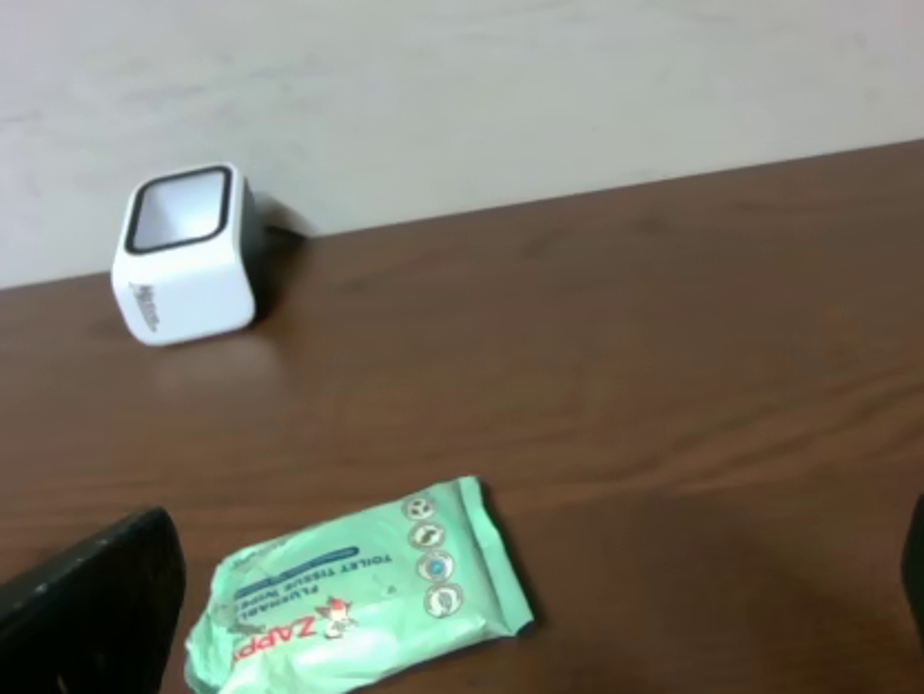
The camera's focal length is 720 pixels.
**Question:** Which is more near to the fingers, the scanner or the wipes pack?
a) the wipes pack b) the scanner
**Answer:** a

